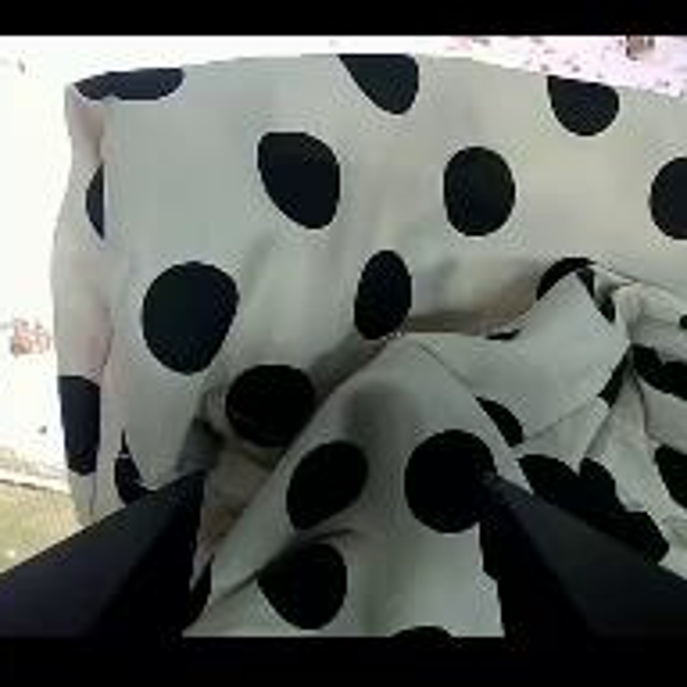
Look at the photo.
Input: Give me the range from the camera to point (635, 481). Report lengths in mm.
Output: ~272 mm
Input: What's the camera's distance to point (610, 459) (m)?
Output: ~0.270 m
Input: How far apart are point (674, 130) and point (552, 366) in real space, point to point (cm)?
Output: ~10.0 cm
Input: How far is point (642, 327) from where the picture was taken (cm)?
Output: ~27.6 cm
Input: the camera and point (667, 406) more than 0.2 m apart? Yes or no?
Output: yes
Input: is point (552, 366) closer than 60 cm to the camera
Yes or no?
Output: yes
